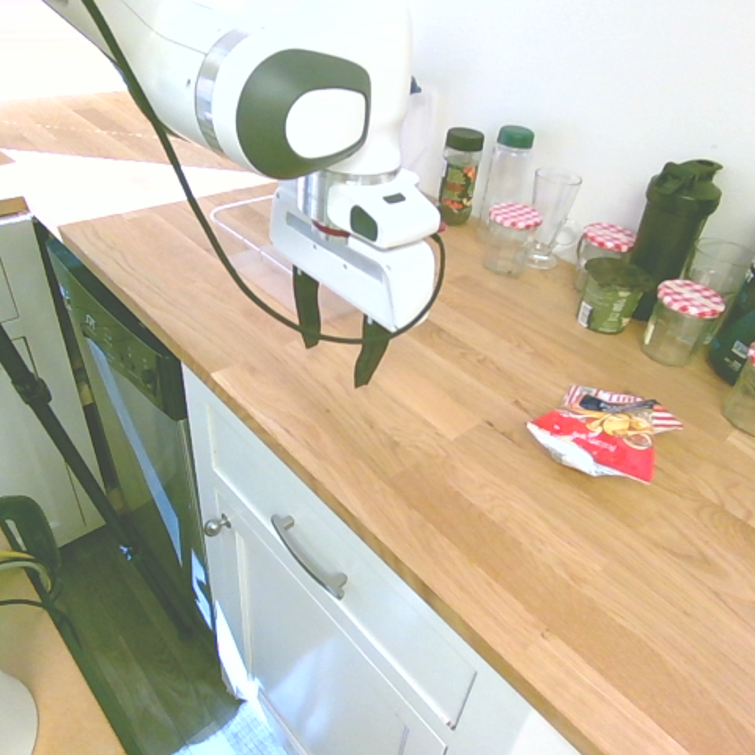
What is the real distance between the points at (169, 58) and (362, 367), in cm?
30.4
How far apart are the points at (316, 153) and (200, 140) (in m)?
0.096
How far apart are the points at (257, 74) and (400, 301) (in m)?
0.203
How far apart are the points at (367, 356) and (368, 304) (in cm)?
6.2
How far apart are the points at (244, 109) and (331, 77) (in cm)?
6.0
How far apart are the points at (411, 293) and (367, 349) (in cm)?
9.4
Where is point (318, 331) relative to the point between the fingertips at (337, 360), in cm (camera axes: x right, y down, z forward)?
-2.2, -3.3, 1.6
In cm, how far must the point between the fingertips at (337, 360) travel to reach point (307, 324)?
5.0
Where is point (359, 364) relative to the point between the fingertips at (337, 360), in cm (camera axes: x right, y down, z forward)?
2.6, 0.4, -4.7
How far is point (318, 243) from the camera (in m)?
0.572
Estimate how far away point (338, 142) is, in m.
0.427
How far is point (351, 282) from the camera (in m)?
0.555
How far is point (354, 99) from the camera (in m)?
0.418
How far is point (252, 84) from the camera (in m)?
0.381
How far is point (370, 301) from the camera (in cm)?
54.4
